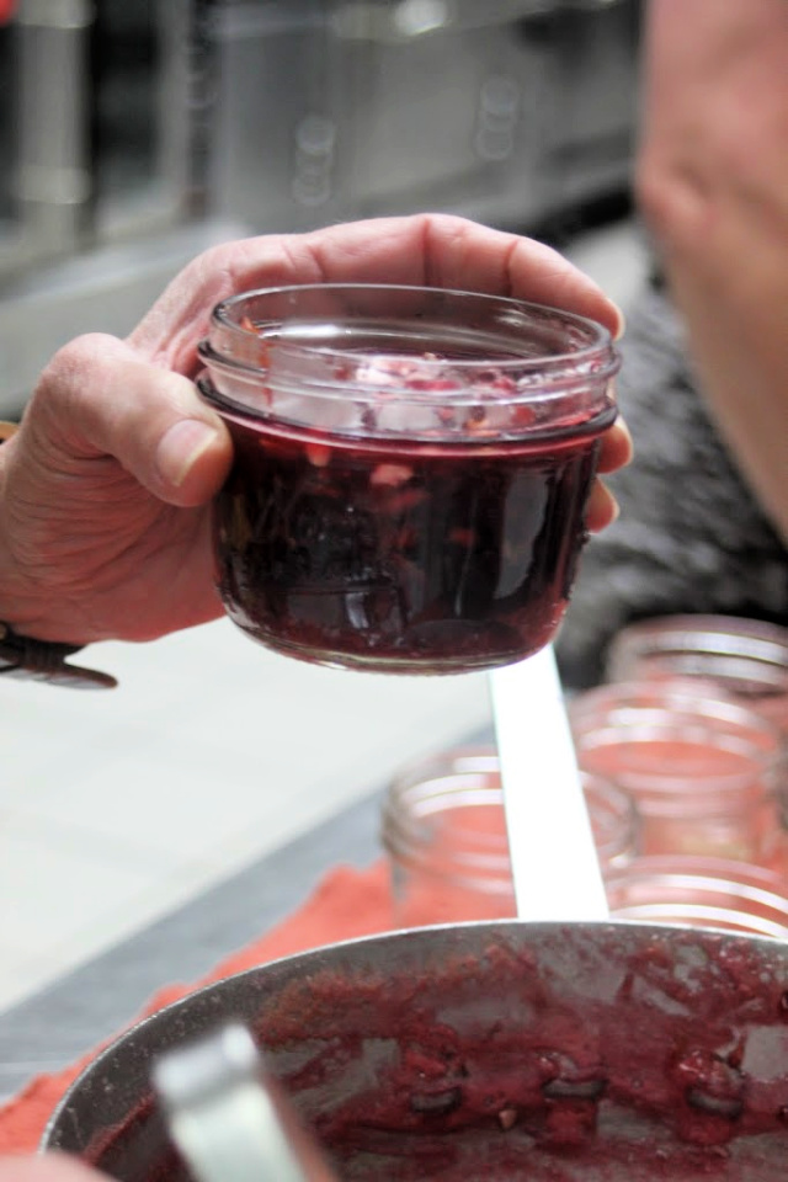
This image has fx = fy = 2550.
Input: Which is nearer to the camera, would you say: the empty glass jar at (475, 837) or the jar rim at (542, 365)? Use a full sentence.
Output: The empty glass jar at (475, 837) and the jar rim at (542, 365) differ in depth, and the closer of them is the jar rim.
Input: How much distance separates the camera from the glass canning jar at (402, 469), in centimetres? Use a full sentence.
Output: In this image, the depth of the glass canning jar at (402, 469) is roughly 54 centimetres.
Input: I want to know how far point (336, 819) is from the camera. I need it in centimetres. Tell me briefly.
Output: Along the camera's viewing axis, point (336, 819) is 91 centimetres out.
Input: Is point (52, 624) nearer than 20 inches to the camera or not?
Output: No
